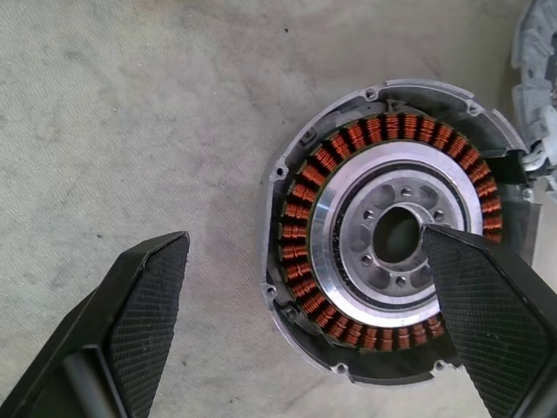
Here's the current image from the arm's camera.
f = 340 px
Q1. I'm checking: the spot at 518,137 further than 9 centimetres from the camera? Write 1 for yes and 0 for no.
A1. 1

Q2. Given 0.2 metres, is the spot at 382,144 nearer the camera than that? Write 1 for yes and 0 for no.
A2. 1

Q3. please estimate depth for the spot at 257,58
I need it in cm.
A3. The depth is 12.6 centimetres.

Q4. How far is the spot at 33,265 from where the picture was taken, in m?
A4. 0.117 metres from the camera.

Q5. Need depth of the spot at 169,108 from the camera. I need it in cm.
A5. 12.1 centimetres, roughly.

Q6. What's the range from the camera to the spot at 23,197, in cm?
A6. Somewhere near 11.5 centimetres.

